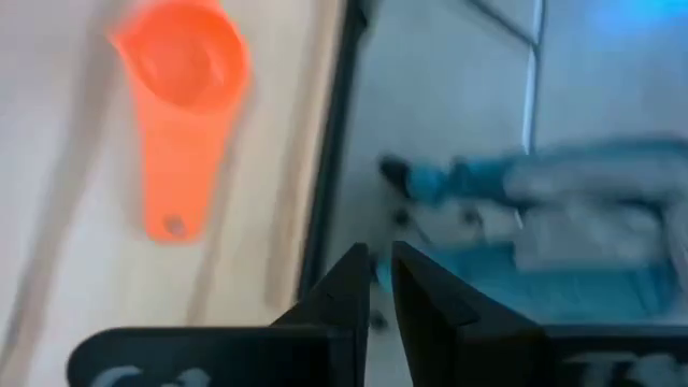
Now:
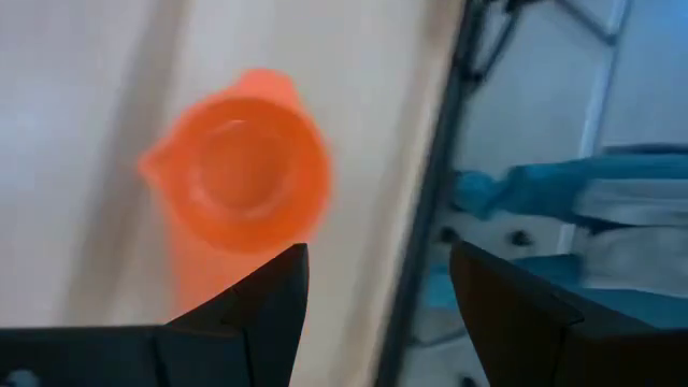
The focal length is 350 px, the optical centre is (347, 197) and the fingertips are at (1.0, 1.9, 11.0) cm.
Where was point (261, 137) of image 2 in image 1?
[195, 33]
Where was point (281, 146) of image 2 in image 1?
[208, 43]
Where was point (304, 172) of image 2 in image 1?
[227, 59]
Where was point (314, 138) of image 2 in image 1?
[233, 32]
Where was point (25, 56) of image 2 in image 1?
out of view
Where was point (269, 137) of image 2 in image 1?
[200, 33]
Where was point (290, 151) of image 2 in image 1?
[216, 44]
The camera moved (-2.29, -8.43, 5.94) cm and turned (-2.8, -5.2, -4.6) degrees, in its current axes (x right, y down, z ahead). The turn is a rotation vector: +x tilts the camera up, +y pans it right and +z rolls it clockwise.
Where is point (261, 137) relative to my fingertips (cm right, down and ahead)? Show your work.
Match in image 1: (195, 33)
Lens distortion: small
With the camera's turn undone = (195, 33) rotated by (2.8, 5.2, 4.6) degrees = (242, 7)
Shift in y = 7 - 137 = -130 px
Pixels from centre = 7 - 197 = -190 px
Depth = (focal length * move down - pixels from centre * move ahead) / shift = (350 * (-8.43) - (-190) * 5.94) / (-130) = (-2950.5 - (-1128.6)) / (-130) = -1821.9 / (-130) = 14.0 cm
Right of the camera = (x - centre x) * depth / focal length = (261 - 347) * 14.0 / 350 = -3.4 cm
Down from the camera = (y - centre y) * depth / focal length = (137 - 197) * 14.0 / 350 = -2.4 cm
Offset = (right, down, depth) - fingertips = (-3.4, -2.4, 14.0) - (1.0, 1.9, 11.0) = (-4.4, -4.3, 3.0) cm
Would the fingertips close on that exact spot? no
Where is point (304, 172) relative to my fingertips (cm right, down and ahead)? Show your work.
Match in image 1: (227, 59)
Lens distortion: small
With the camera's turn undone = (227, 59) rotated by (2.8, 5.2, 4.6) degrees = (271, 35)
Shift in y = 35 - 172 = -137 px
Pixels from centre = 35 - 197 = -162 px
Depth = (focal length * move down - pixels from centre * move ahead) / shift = (350 * (-8.43) - (-162) * 5.94) / (-137) = (-2950.5 - (-962.28)) / (-137) = -1988.22 / (-137) = 14.5 cm
Right of the camera = (x - centre x) * depth / focal length = (304 - 347) * 14.5 / 350 = -1.8 cm
Down from the camera = (y - centre y) * depth / focal length = (172 - 197) * 14.5 / 350 = -1.0 cm
Offset = (right, down, depth) - fingertips = (-1.8, -1.0, 14.5) - (1.0, 1.9, 11.0) = (-2.8, -2.9, 3.5) cm
Would the fingertips close on that exact spot? no
